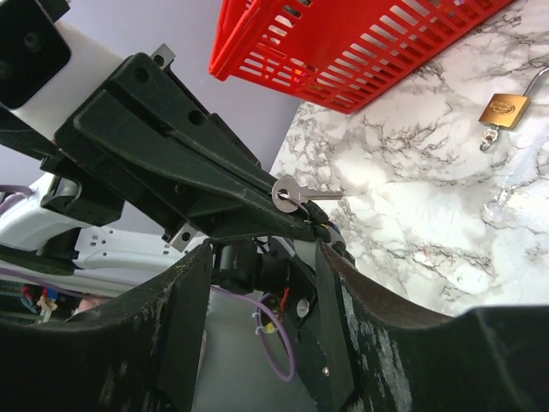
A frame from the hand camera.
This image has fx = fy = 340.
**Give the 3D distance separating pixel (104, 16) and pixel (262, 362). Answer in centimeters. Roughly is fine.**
67 cm

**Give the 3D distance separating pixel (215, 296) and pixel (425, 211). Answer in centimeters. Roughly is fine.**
60 cm

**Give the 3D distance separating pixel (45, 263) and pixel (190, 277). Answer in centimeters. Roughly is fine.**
44 cm

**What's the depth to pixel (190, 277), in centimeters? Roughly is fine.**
11 cm

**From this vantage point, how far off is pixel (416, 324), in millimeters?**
62 mm

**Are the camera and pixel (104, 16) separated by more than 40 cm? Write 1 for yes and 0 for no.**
1

